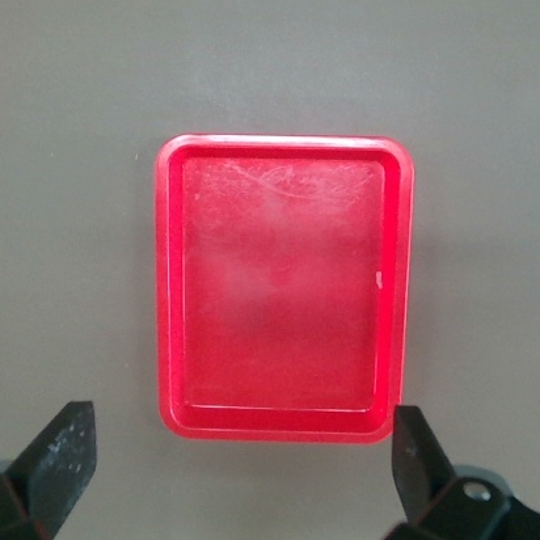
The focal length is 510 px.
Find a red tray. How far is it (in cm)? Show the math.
Location: (283, 230)
Opposite edges: (278, 439), (285, 136)
Apparent size = sqrt((285 - 278)**2 + (439 - 136)**2) = 303 px
True size ~ 33.0 cm
Depth = focal length * true size / apparent size = 510 * 33.0 / 303 = 55.5 cm
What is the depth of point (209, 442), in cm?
59.4
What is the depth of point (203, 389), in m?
0.584
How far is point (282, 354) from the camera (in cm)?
57.6
